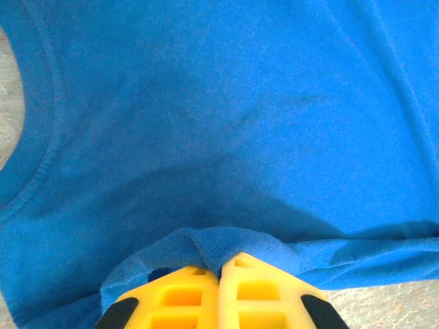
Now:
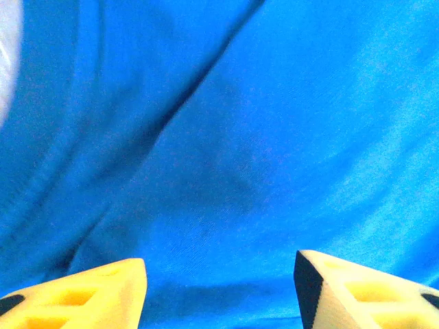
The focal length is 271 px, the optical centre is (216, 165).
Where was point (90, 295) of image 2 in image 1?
on the gripper
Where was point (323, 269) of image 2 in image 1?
on the gripper
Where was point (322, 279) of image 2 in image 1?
on the gripper
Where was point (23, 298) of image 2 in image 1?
on the gripper
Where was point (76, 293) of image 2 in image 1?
on the gripper
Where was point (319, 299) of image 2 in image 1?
on the gripper
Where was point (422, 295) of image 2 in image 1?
on the gripper
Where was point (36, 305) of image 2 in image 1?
on the gripper
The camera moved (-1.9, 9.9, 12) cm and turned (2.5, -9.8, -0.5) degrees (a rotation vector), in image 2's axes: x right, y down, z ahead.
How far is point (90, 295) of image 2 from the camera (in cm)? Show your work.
Match in image 1: it moves with the camera, so can't triangulate
Depth ≈ 7.1 cm
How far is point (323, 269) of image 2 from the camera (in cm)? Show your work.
Match in image 1: it moves with the camera, so can't triangulate
Depth ≈ 7.6 cm
